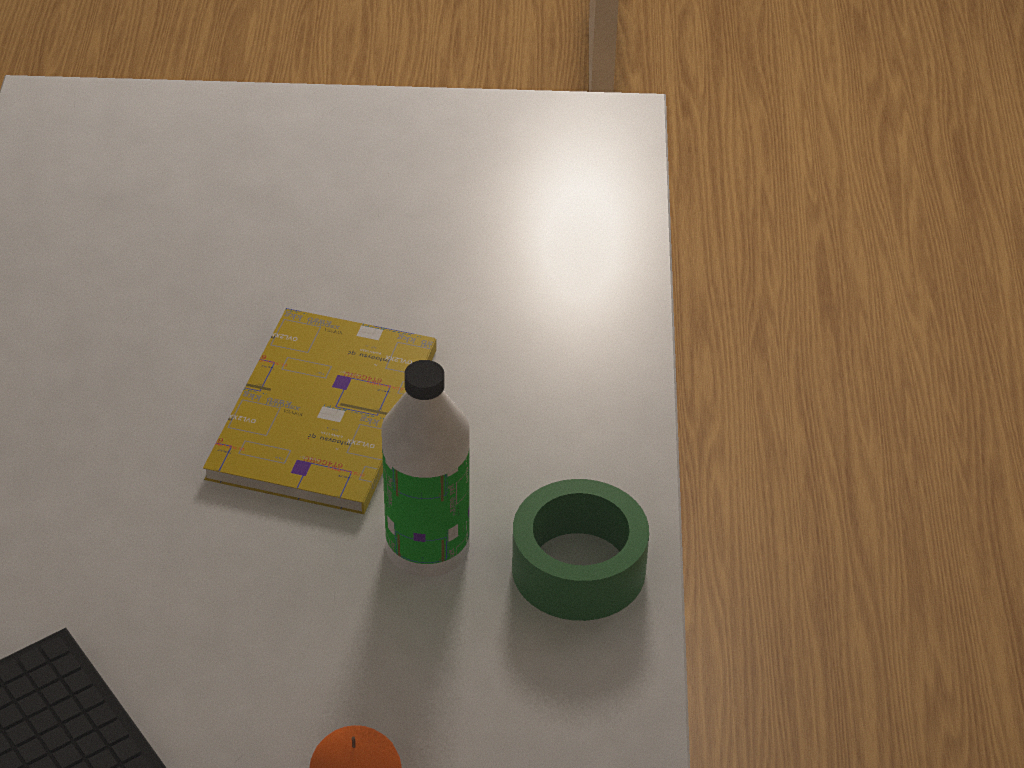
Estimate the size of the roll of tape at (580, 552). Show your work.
Physical size ~ 11.6 cm
Edge pixels: (580, 479), (580, 620)
Size in the image = 620 - 479 = 141 px
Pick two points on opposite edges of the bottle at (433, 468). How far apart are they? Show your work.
Physical size ~ 6.5 cm
Edge pixels: (383, 468), (468, 468)
Size in the image = 468 - 383 = 85 px
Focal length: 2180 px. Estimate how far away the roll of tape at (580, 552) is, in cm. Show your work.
Distance = focal length * physical size / size in the image = 2180 * 11.6 / 141 = 179.3 cm
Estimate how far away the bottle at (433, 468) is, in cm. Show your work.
Distance = focal length * physical size / size in the image = 2180 * 6.5 / 85 = 166.7 cm
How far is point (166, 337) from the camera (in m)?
1.930
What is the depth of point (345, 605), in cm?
171.3
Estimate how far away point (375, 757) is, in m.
1.539
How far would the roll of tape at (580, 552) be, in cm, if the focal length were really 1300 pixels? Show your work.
Distance = focal length * physical size / size in the image = 1300 * 11.6 / 141 = 107.0 cm
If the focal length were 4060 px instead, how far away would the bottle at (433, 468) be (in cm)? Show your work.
Distance = focal length * physical size / size in the image = 4060 * 6.5 / 85 = 310.5 cm
